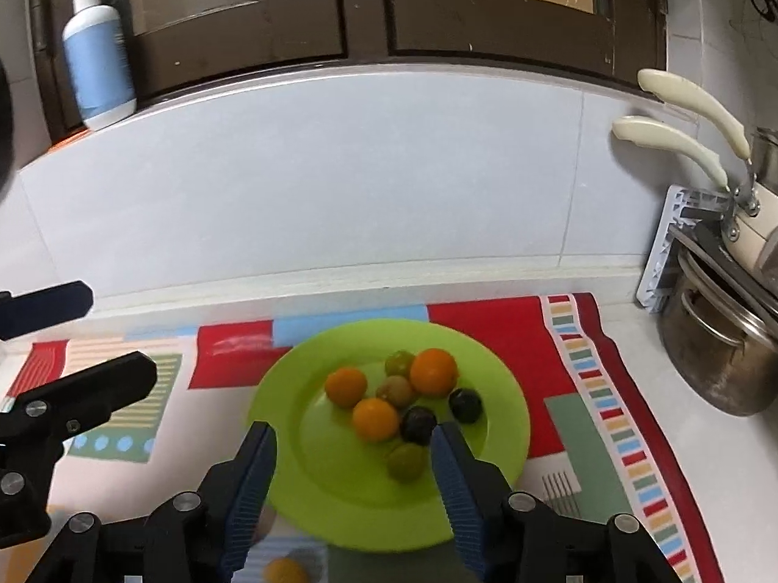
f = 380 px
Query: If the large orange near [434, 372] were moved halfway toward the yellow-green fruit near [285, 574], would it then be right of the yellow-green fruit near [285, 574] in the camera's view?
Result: yes
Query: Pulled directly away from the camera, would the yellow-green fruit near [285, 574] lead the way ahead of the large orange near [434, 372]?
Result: no
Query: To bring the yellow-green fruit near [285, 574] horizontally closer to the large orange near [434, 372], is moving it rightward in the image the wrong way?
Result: no
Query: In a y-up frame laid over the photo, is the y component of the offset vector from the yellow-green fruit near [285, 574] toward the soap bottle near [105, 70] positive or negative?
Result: positive
